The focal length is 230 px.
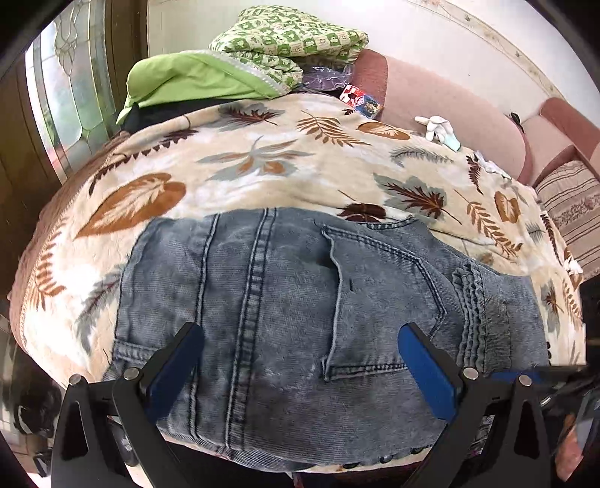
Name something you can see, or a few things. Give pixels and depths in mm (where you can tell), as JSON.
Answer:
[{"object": "striped cushion", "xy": [574, 210]}, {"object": "green pillow", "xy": [188, 83], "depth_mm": 341}, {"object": "leaf-patterned blanket", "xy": [225, 169], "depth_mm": 292}, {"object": "green-patterned quilt", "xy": [289, 38]}, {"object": "wooden glass door", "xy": [68, 94]}]

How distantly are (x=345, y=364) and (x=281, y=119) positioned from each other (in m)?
0.456

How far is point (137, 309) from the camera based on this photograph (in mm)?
123

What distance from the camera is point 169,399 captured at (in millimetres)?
63

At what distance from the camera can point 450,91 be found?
1.498 feet

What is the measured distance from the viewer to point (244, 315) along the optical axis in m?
0.133

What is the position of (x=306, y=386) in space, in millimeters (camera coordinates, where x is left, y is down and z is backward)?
(-4, 77, -123)

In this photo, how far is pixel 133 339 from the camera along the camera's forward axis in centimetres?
11.4

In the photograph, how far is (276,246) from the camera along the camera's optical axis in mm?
158

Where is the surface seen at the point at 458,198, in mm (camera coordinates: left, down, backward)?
(-299, -112, -346)

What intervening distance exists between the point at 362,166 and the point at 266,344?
31.5 cm

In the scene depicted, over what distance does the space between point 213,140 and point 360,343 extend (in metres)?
0.378

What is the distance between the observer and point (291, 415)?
112 mm

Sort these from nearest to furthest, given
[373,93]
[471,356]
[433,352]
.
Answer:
1. [433,352]
2. [471,356]
3. [373,93]

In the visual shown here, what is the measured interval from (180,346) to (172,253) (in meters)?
0.083

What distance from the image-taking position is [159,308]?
0.126 metres

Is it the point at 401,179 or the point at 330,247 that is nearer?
the point at 330,247
